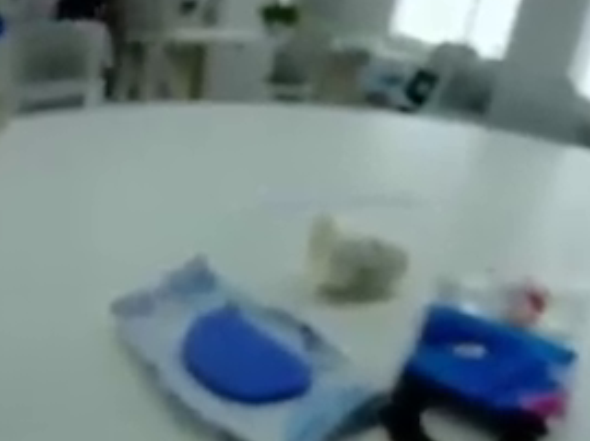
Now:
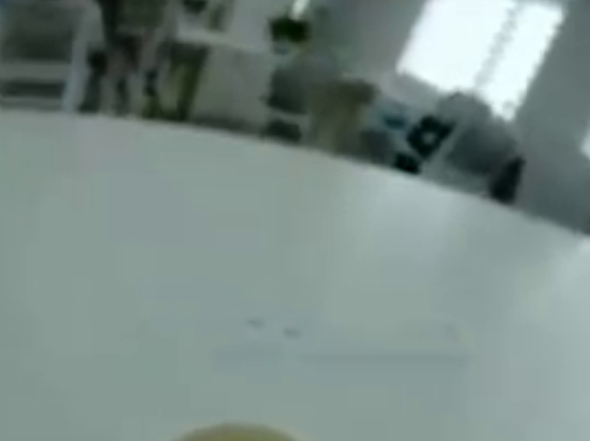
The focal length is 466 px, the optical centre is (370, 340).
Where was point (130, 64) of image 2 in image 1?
[138, 70]
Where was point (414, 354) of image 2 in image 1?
[370, 203]
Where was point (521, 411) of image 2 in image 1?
[454, 231]
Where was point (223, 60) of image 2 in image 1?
[223, 51]
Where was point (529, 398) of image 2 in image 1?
[465, 226]
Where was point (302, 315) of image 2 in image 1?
[290, 187]
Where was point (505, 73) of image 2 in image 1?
[487, 18]
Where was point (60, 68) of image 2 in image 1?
[78, 83]
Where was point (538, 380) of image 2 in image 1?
[476, 219]
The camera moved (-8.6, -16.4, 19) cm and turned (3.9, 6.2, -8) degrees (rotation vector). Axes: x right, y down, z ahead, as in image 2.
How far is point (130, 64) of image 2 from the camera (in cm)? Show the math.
Match in image 1: (138, 70)
Lens distortion: too large to triangulate
Estimated depth ≈ 174.9 cm
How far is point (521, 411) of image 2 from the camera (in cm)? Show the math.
Match in image 1: (454, 231)
Lens distortion: too large to triangulate
Estimated depth ≈ 44.5 cm
